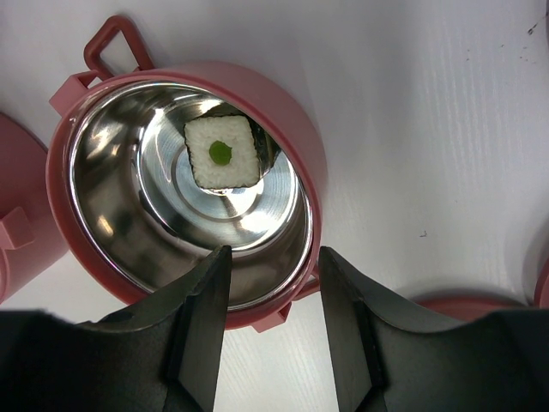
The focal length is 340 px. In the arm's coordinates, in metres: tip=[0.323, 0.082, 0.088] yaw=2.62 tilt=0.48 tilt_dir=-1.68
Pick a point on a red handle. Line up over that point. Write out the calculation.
Red handle: pixel (118, 23)
Where the gripper would land: (298, 192)
Gap right in the image ≈ -0.105 m
Gap up in the image ≈ 0.098 m
Image right, in the arm's axes = (cos(yaw), sin(yaw)) = (cos(2.62), sin(2.62)) = (-0.867, 0.498)
Image up, in the arm's axes = (-sin(yaw), cos(yaw)) = (-0.498, -0.867)
Move = gap right · image right + gap up · image up = -0.105 · (-0.867, 0.498) + 0.098 · (-0.498, -0.867) = (0.042, -0.137) m
Goal = tip + move = (0.323, 0.082) + (0.042, -0.137) = (0.365, -0.055) m
Length of the move = √(0.042² + (-0.137)²) = 0.143 m
Already lined up (within 0.02 m)? 0.143 ≥ 0.02, so no
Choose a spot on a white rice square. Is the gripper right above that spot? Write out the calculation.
White rice square: pixel (232, 130)
Where the gripper would land: (298, 192)
Gap right in the image ≈ -0.034 m
Gap up in the image ≈ 0.043 m
Image right, in the arm's axes = (cos(yaw), sin(yaw)) = (cos(2.62), sin(2.62)) = (-0.867, 0.498)
Image up, in the arm's axes = (-sin(yaw), cos(yaw)) = (-0.498, -0.867)
Move = gap right · image right + gap up · image up = -0.034 · (-0.867, 0.498) + 0.043 · (-0.498, -0.867) = (0.008, -0.054) m
Goal = tip + move = (0.323, 0.082) + (0.008, -0.054) = (0.331, 0.028) m
Length of the move = √(0.008² + (-0.054)²) = 0.055 m
Lined up (within 0.02 m)? 0.055 ≥ 0.02, so no
